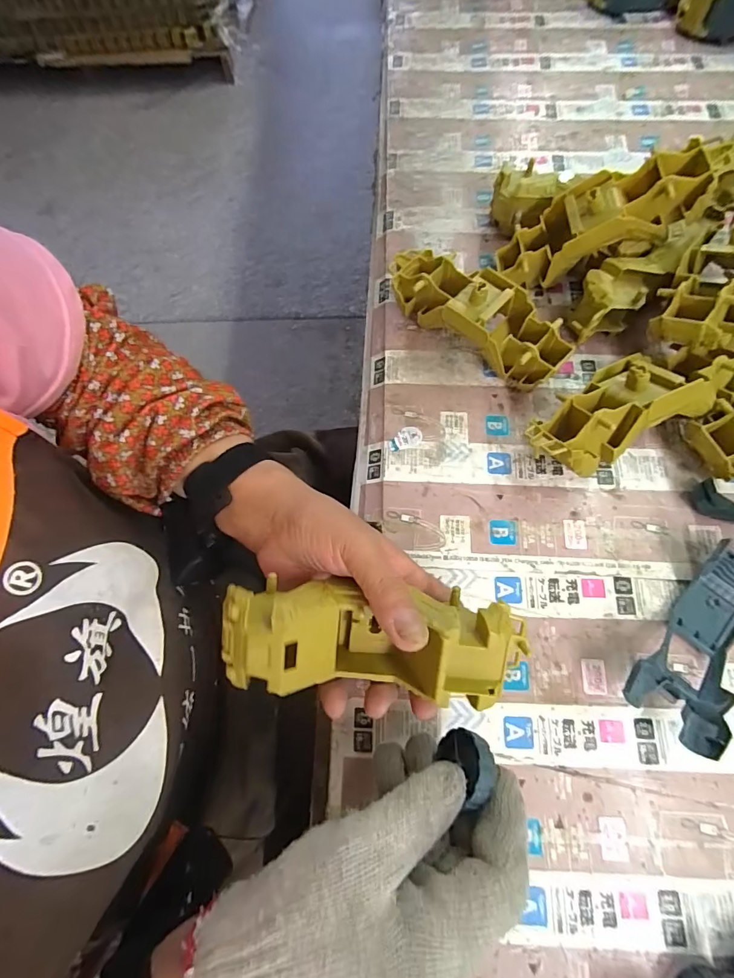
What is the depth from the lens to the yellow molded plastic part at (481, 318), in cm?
39.8
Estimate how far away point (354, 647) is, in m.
0.228
